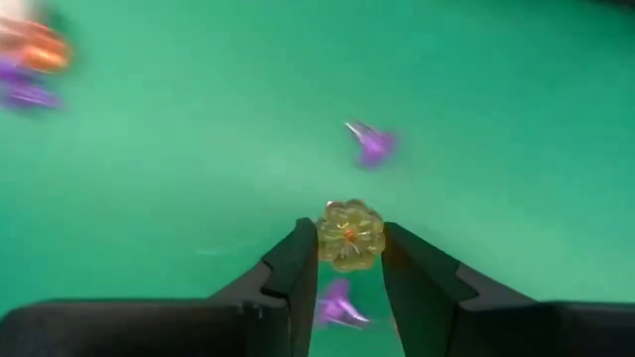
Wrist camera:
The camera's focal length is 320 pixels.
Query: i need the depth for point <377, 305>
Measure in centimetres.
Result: 12.9 cm
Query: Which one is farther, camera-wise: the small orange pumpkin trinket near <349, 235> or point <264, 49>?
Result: Point <264, 49>
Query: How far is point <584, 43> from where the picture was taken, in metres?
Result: 0.137 m
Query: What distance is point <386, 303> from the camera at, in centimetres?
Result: 12.9 cm
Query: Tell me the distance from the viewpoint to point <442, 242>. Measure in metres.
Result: 0.132 m
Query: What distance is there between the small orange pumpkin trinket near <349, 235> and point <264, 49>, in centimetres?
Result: 10.0 cm
